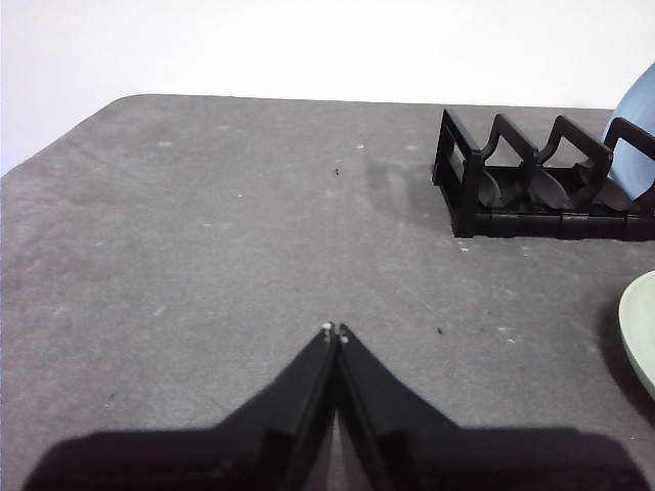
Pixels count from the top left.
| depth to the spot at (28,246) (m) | 0.39 |
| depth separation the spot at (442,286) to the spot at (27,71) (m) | 0.37 |
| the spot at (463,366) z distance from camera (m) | 0.29 |
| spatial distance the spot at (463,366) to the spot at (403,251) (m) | 0.13 |
